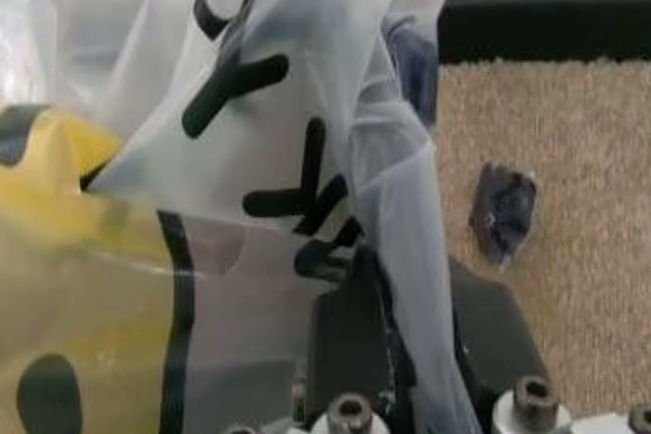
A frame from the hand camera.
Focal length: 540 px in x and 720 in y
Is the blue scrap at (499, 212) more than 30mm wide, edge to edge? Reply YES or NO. YES.
